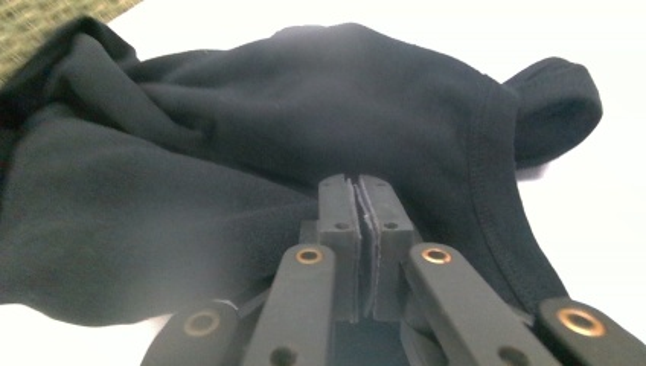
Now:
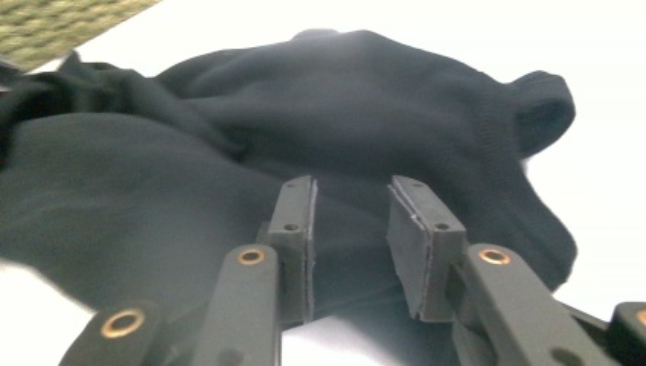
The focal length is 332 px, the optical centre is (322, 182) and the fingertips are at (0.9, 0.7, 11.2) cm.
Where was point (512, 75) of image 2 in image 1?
[517, 69]
